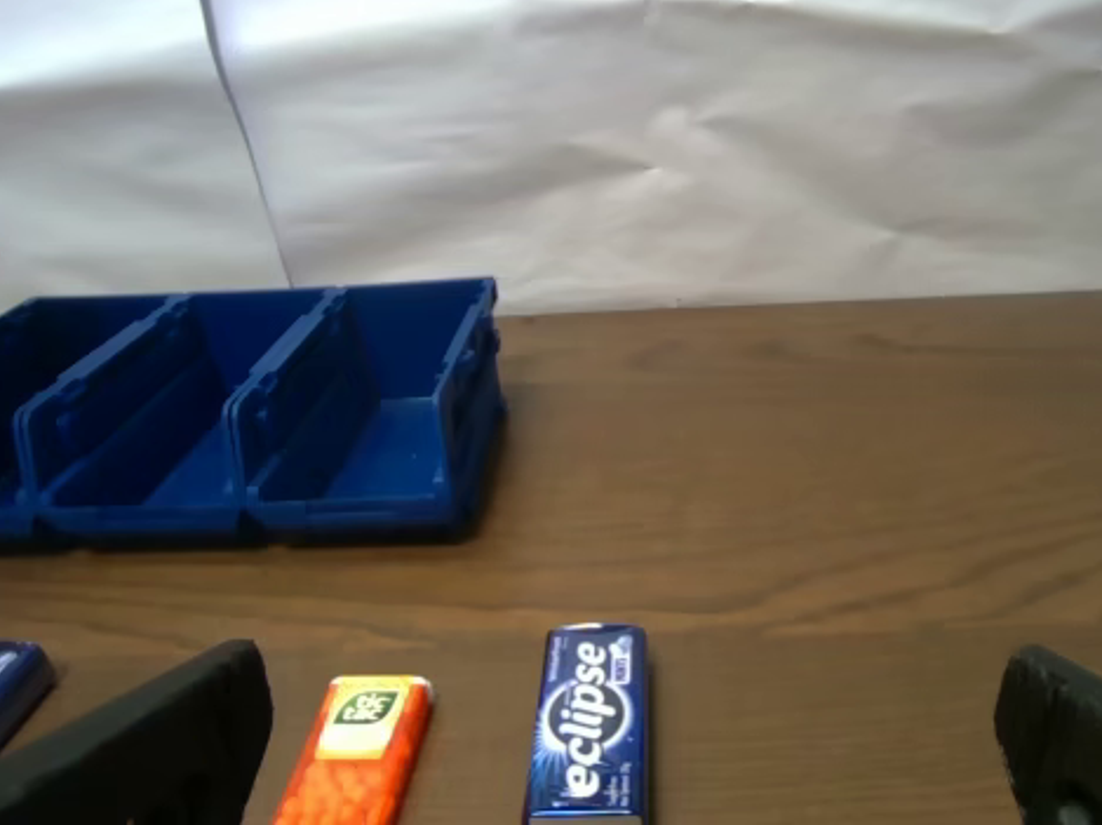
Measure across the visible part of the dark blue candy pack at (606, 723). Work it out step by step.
Real size ≈ 3.7 cm
Edges: (536, 723), (647, 723)
Size in the image = 647 - 536 = 111 px
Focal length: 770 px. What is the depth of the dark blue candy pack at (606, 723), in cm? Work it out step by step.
Depth = focal length · real size / size in the image = 770 · 3.7 / 111 = 25.7 cm
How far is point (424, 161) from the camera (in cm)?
54.5
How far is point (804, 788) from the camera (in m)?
0.26
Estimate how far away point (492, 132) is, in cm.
53.3
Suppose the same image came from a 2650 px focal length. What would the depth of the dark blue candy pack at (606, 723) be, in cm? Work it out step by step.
Depth = focal length · real size / size in the image = 2650 · 3.7 / 111 = 88.3 cm
